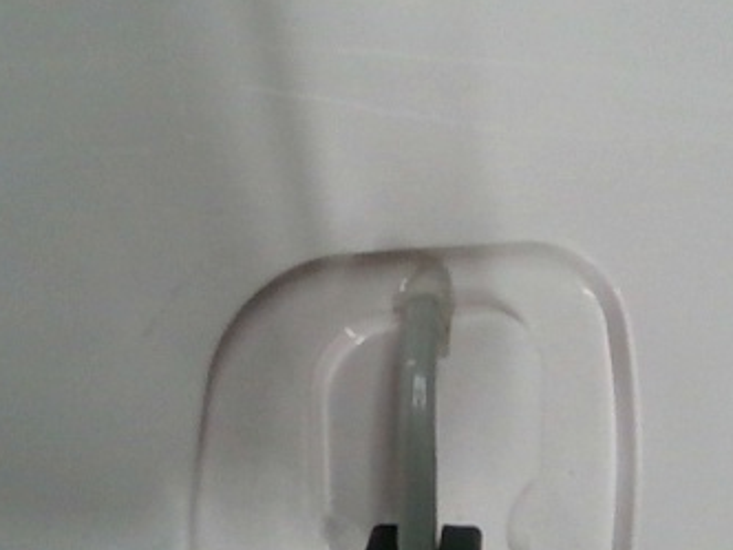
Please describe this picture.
A close view of a smooth, pale surface with a rounded, molded shape, a grey tube-like bar running down its middle, and two black tips at the bottom edge.
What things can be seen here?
A white surface, a rounded recessed panel, a grey tube-like bar, and two black tips
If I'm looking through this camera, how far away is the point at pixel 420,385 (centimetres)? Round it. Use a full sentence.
The z-distance from the camera to the point at pixel 420,385 is 17 cm.
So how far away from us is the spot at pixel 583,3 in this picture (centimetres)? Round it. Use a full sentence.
The spot at pixel 583,3 sits 20 cm from the camera.
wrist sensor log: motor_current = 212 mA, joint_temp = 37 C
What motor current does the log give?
The log gives a motor current of 212 mA.
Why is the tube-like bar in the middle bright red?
It isn't red; it's grey.
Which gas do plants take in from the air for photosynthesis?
Carbon dioxide
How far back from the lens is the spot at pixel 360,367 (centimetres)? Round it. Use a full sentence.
The distance between the camera and the spot at pixel 360,367 comes out to 20 cm.
